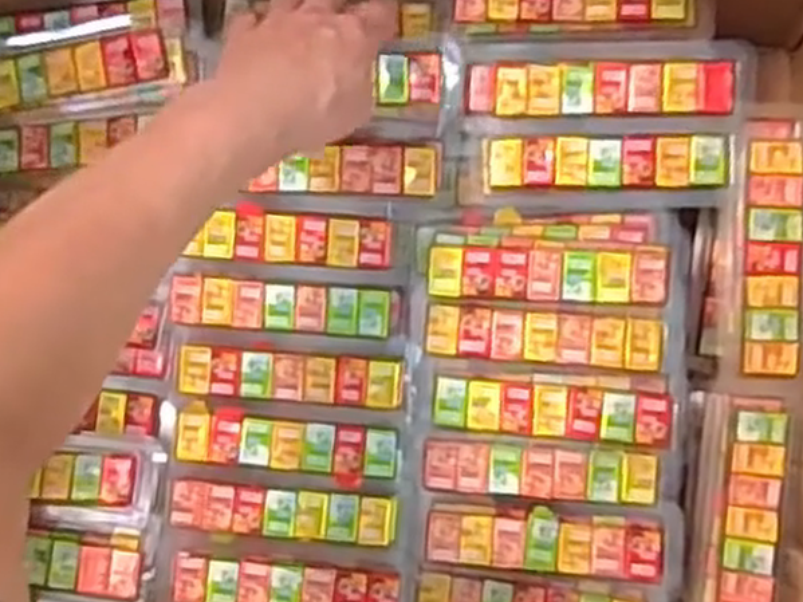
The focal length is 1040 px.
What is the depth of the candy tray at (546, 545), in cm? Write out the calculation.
Edges: (424, 530), (669, 552)
Actual size ≈ 13.0 cm
Size in the image = √((669 − 424)² + (552 − 530)²) = 246 px
Distance = focal length × actual size ÷ size in the image = 1040 × 13.0 ÷ 246 = 55.0 cm
